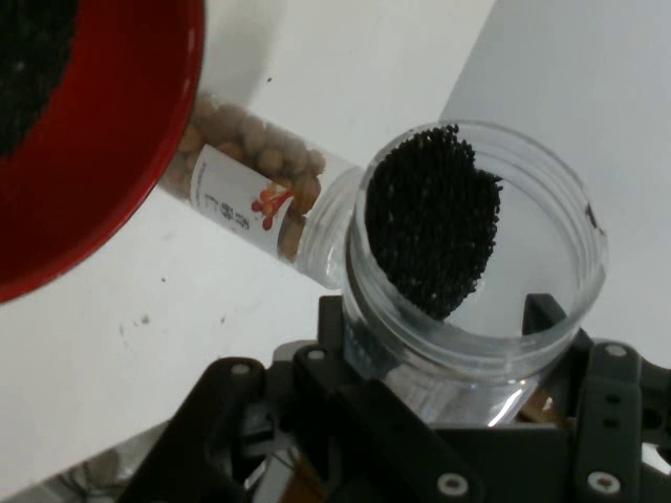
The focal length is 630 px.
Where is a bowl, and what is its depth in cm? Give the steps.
Position in the image: (94, 154)
Opposite edges: (38, 120), (157, 179)
Span in the image = sqrt((157 - 38)^2 + (179 - 120)^2) = 133 px
True span ≈ 5.2 cm
Depth = focal length * true span / span in the image = 630 * 5.2 / 133 = 24.6 cm
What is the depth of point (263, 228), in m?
0.321
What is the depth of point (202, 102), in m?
0.352
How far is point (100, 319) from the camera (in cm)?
37.9
